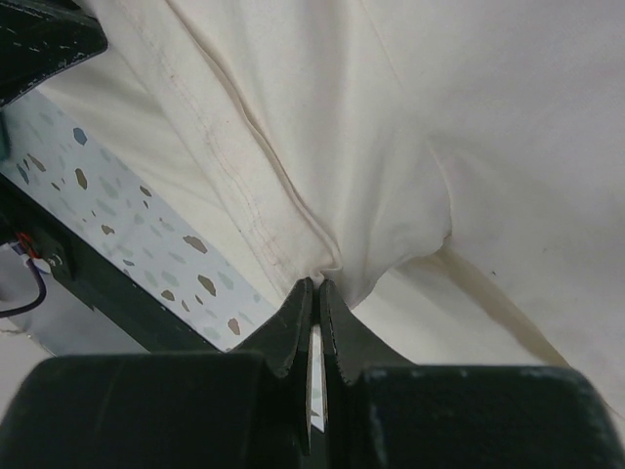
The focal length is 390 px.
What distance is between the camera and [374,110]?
0.129m

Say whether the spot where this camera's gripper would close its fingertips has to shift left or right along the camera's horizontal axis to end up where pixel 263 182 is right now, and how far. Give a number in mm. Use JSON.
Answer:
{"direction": "left", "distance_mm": 20}

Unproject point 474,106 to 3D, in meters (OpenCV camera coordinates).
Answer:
(0.047, -0.041, 0.117)

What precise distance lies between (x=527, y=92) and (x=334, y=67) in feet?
0.196

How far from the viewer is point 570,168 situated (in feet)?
0.374

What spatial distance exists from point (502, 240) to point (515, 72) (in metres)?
0.056

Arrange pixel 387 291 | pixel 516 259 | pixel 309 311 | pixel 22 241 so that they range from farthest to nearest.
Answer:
1. pixel 22 241
2. pixel 387 291
3. pixel 516 259
4. pixel 309 311

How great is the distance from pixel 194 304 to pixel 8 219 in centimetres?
23.5

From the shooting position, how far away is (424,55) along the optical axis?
11.6cm

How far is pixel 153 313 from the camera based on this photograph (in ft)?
1.184

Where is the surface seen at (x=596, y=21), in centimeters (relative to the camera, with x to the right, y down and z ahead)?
(6.9, -5.5, 9.5)

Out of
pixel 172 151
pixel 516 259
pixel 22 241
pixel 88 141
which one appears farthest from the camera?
pixel 22 241

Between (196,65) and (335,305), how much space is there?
10.4cm

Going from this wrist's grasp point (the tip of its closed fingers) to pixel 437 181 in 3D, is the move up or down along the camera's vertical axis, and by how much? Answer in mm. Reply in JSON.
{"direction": "up", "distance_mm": 39}

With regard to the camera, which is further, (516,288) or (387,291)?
(387,291)

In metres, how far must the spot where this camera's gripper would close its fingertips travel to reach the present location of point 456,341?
0.070

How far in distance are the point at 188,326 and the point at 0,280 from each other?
516 mm

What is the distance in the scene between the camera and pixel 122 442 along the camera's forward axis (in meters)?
0.029

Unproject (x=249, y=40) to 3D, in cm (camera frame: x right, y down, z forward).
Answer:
(-2.5, -7.0, 13.3)

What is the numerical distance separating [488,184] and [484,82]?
33 millimetres

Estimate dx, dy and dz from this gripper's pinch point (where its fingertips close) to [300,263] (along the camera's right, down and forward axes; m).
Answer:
(-0.006, -0.009, 0.001)

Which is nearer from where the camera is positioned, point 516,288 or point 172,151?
point 516,288

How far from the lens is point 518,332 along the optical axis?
15.2 centimetres

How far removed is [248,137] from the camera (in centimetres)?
14.4

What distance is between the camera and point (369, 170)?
13.5 cm

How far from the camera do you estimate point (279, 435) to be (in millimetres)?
54
